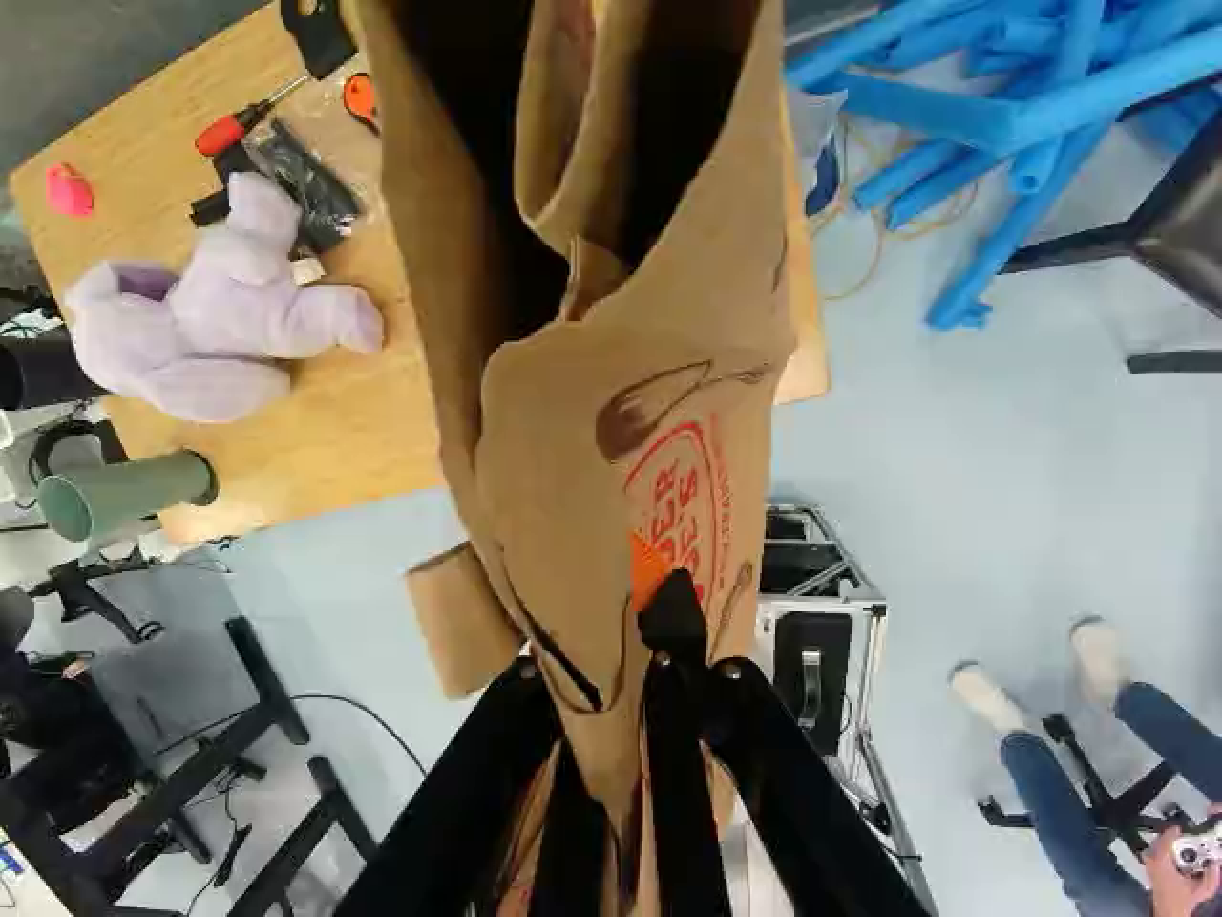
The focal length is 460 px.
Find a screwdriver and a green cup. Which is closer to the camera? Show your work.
Screwdriver: pixel (226, 132), depth ≈ 52.5 cm
Green cup: pixel (180, 476), depth ≈ 64.3 cm
Compare the depths: 52.5 < 64.3
Closer: screwdriver
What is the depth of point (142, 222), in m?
0.594
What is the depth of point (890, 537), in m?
1.256
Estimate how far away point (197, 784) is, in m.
1.428
